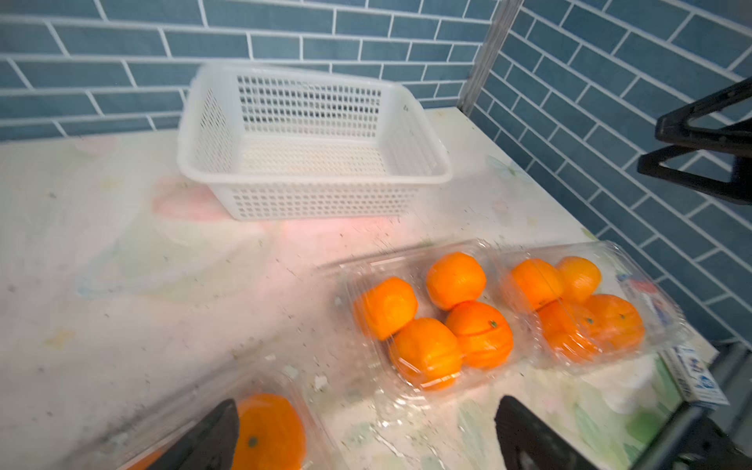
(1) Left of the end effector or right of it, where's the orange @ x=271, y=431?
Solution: left
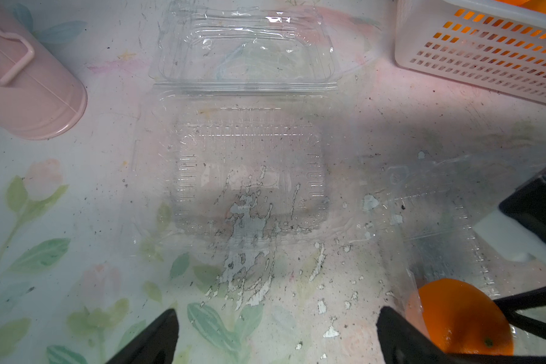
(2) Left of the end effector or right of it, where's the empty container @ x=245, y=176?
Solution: left
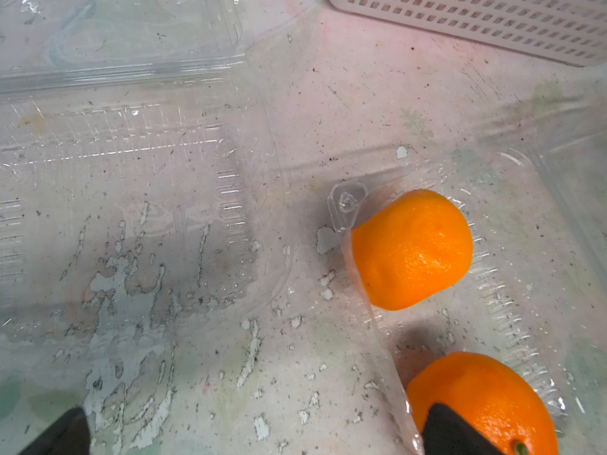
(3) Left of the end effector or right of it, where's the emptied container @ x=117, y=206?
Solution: left
